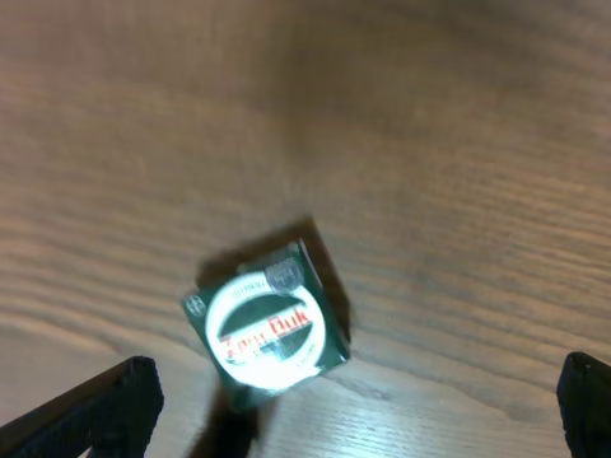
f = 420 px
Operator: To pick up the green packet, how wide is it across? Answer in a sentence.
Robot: Side to side, the width of the green packet is about 0.06 metres.
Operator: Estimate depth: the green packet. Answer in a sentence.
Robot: Measured from the camera, the green packet is 0.19 metres away.
